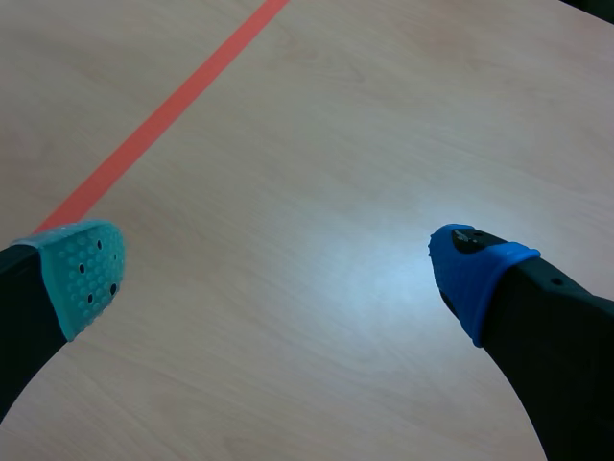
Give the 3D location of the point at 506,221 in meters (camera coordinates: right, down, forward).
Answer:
(0.175, -0.007, 0.338)

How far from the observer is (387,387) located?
267mm

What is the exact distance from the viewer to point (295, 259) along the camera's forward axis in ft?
0.973

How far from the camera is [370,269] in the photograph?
302 millimetres

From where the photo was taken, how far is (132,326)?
261mm

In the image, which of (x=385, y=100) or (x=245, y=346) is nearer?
(x=245, y=346)

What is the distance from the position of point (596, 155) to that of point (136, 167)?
0.450m

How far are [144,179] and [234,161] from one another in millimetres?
75

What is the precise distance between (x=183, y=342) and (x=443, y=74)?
0.368m

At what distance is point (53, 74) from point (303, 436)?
372 millimetres

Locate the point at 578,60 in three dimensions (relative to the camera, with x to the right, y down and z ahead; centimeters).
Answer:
(31.9, -20.2, 44.5)

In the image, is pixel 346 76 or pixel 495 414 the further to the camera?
pixel 346 76

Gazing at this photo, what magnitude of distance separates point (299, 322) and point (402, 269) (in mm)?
94

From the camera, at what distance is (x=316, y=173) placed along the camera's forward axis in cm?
33.1

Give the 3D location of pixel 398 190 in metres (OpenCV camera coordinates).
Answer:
(0.076, -0.034, 0.336)

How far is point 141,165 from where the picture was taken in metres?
0.311

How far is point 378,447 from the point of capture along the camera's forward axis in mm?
251

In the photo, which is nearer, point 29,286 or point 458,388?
point 29,286

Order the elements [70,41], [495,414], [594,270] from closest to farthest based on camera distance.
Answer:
[495,414], [594,270], [70,41]

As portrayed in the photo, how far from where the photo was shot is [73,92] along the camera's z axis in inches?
13.04

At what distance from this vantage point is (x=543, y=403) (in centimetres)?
7.3

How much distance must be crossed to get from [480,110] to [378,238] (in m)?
0.193

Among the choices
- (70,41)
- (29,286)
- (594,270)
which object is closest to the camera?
(29,286)
